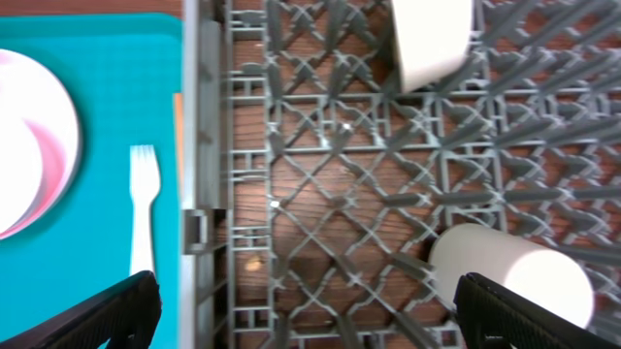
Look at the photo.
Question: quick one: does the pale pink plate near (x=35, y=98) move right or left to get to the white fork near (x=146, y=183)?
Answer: Right

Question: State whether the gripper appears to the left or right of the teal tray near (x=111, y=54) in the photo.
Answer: Right

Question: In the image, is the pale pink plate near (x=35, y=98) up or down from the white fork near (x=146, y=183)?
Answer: Up

